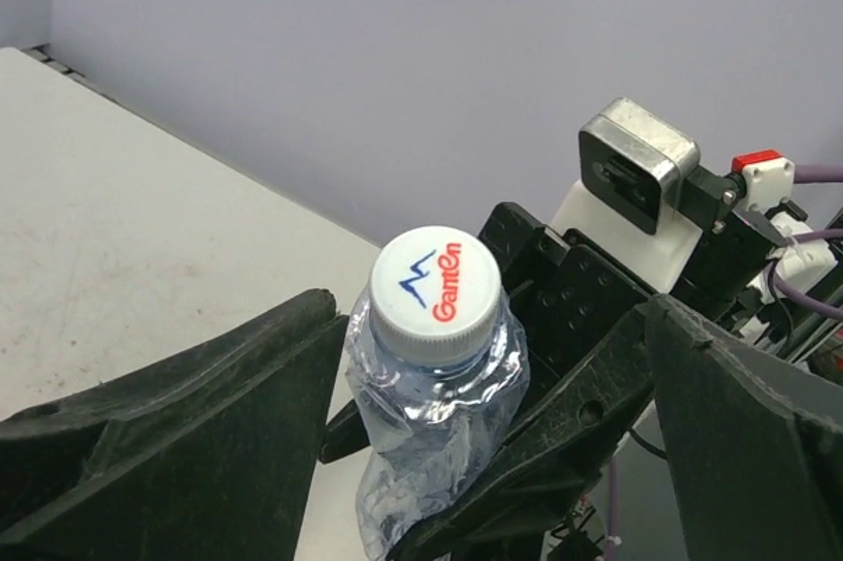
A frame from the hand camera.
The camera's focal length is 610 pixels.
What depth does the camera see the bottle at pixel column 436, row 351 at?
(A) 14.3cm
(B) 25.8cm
(A) 14.3cm
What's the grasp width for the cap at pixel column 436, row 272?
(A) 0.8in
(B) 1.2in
(B) 1.2in
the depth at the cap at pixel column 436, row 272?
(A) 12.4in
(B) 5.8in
(B) 5.8in
